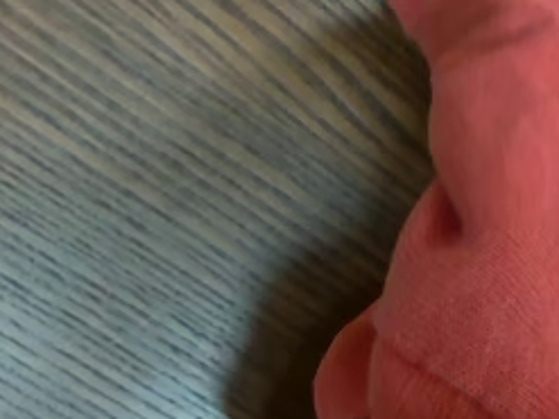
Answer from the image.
measured depth of point (123,123): 15.7 cm
point (476,112) depth (from camera): 12.6 cm
depth at point (469,134): 12.5 cm
point (243,123) depth estimate: 15.5 cm
